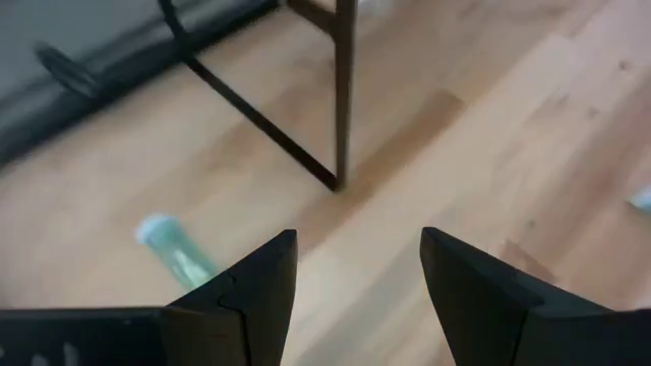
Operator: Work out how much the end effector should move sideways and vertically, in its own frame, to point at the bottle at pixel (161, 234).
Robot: 0.127 metres left / 0.054 metres down
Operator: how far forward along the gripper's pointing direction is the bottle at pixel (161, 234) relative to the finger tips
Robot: 0.106 metres
